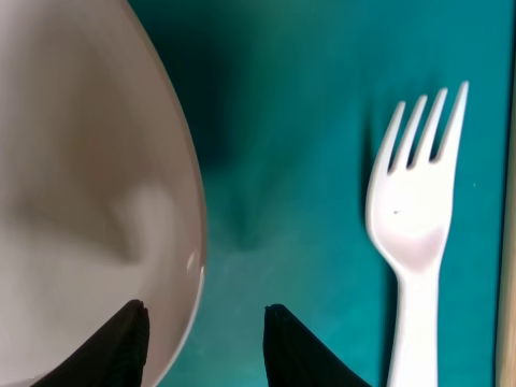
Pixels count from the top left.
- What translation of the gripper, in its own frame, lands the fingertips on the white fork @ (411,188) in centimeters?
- right: 5.8 centimetres, up: 3.1 centimetres and forward: 1.8 centimetres
